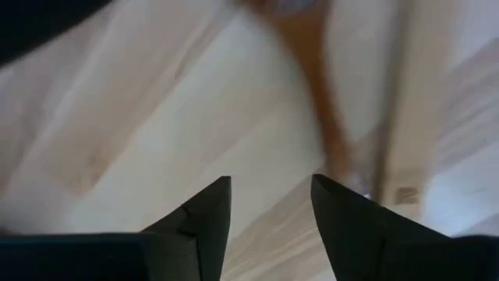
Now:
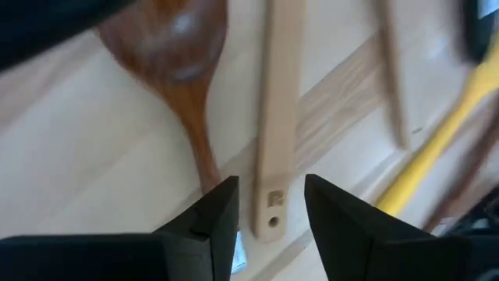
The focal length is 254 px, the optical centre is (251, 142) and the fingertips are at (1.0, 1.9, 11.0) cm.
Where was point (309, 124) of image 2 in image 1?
[460, 107]
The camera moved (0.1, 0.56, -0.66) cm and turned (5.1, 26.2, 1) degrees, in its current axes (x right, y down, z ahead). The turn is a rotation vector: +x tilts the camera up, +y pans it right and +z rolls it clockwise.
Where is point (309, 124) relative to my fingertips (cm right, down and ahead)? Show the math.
In image 1: (460, 107)
Lens distortion: small
Without the rotation = (460, 107) rotated by (-5.1, -26.2, -1) degrees = (310, 133)
Parallax in y = 133 - 124 = 9 px, too small to triangulate
Depth by eye ≈ 16.3 cm
Right of the camera = (x - centre x) · depth / focal length = (309 - 251) · 16.3 / 254 = 3.7 cm
Down from the camera = (y - centre y) · depth / focal length = (124 - 142) · 16.3 / 254 = -1.2 cm
Offset = (right, down, depth) - fingertips = (3.7, -1.2, 16.3) - (1.0, 1.9, 11.0) = (2.7, -3.1, 5.3) cm
Would the fingertips close on that exact spot? no
